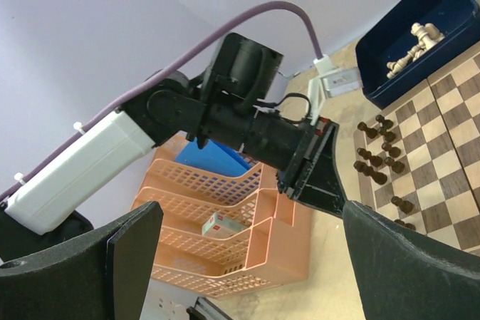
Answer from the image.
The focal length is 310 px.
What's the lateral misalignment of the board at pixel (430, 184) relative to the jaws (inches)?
right: 8 inches
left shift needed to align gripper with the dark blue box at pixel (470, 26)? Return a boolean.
false
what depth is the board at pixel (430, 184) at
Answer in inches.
approx. 15 inches
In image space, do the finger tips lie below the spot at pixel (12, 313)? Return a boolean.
false
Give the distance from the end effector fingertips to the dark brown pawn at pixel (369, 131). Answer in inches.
approx. 16 inches
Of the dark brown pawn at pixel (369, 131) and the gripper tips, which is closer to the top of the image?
the dark brown pawn at pixel (369, 131)
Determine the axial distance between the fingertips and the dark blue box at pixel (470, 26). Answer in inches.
approx. 13 inches
